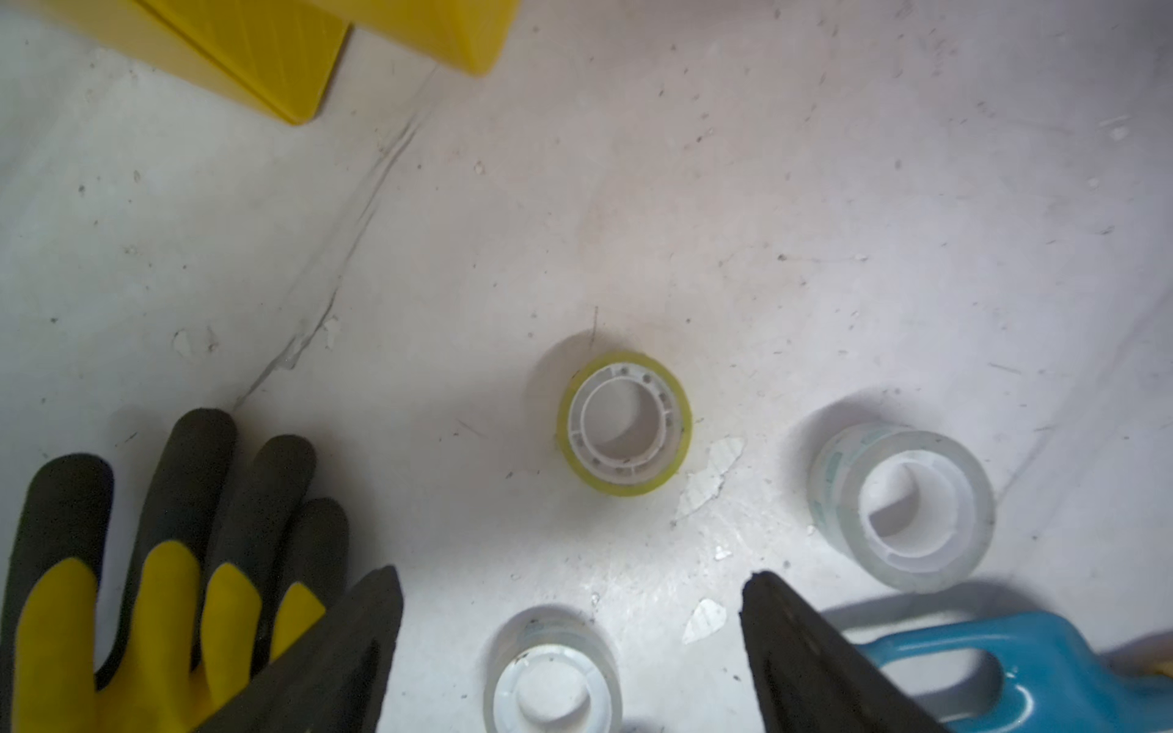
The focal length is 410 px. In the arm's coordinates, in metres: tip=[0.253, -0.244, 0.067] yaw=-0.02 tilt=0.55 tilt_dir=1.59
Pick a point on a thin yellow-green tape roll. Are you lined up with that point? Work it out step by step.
Thin yellow-green tape roll: pixel (624, 423)
Going straight down, the gripper lands at: (580, 524)
Gap right in the picture ≈ 0.015 m
Gap up in the picture ≈ 0.033 m
Picture right, in the arm's axes = (cos(yaw), sin(yaw)) = (cos(-0.02), sin(-0.02)) = (1.000, -0.020)
Picture up, in the arm's axes = (-sin(yaw), cos(yaw)) = (0.020, 1.000)
Move = gap right × picture right + gap up × picture up = 0.015 × (1.000, -0.020) + 0.033 × (0.020, 1.000) = (0.016, 0.033) m
Target = tip + move = (0.253, -0.244) + (0.016, 0.033) = (0.269, -0.211) m
Length of the move = √(0.016² + 0.033²) = 0.037 m
Lined up (within 0.02 m)? 0.037 ≥ 0.02, so no
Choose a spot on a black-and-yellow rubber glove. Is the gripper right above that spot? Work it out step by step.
Black-and-yellow rubber glove: pixel (160, 572)
Going straight down, the gripper lands at: (580, 524)
Gap right in the picture ≈ -0.124 m
Gap up in the picture ≈ -0.006 m
Picture right, in the arm's axes = (cos(yaw), sin(yaw)) = (cos(-0.02), sin(-0.02)) = (1.000, -0.020)
Picture up, in the arm's axes = (-sin(yaw), cos(yaw)) = (0.020, 1.000)
Move = gap right × picture right + gap up × picture up = -0.124 × (1.000, -0.020) + (-0.006) × (0.020, 1.000) = (-0.124, -0.004) m
Target = tip + move = (0.253, -0.244) + (-0.124, -0.004) = (0.129, -0.248) m
Length of the move = √((-0.124)² + (-0.004)²) = 0.124 m
Lined up (within 0.02 m)? 0.124 ≥ 0.02, so no
